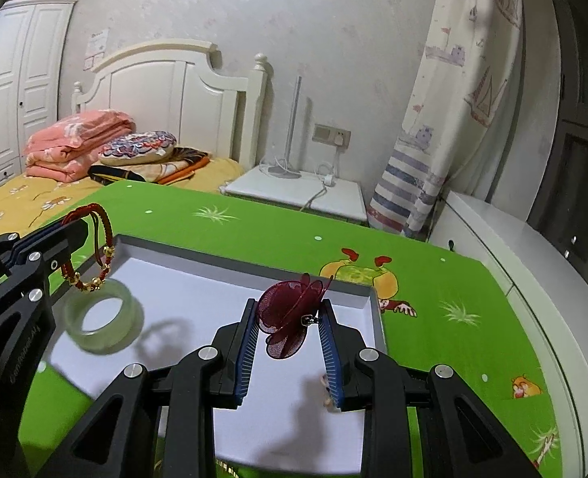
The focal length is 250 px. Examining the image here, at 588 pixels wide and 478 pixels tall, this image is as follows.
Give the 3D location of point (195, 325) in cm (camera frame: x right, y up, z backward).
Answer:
(-8.4, -7.3, -19.2)

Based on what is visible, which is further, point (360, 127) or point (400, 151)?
point (360, 127)

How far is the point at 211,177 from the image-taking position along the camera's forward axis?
0.96 metres

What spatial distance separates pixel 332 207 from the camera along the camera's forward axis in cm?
84.6

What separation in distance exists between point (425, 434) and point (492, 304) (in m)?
0.35

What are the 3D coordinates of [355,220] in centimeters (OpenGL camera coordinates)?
(21.1, 6.6, -83.6)

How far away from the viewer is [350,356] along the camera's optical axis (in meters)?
0.08

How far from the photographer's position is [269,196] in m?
0.85

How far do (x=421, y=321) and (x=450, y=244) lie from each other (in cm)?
41.6

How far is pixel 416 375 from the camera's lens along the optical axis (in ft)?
0.22

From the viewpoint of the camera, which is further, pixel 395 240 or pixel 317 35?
pixel 317 35

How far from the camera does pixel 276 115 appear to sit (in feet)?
3.54

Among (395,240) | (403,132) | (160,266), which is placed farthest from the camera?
(403,132)

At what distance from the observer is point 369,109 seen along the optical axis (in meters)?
0.99

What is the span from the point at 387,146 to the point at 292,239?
0.95m

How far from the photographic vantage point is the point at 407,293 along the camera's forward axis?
27.8 centimetres

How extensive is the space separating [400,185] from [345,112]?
459mm

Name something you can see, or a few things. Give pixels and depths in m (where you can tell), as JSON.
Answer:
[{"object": "dark red mesh flower clip", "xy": [290, 316]}, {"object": "yellow-green bangle", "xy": [234, 476]}, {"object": "grey-rimmed white tray", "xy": [246, 262], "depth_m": 0.233}, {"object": "green cartoon cloth", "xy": [448, 295], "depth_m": 0.285}, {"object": "bracelet", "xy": [93, 257]}, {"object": "pale green jade bangle", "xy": [103, 319]}]
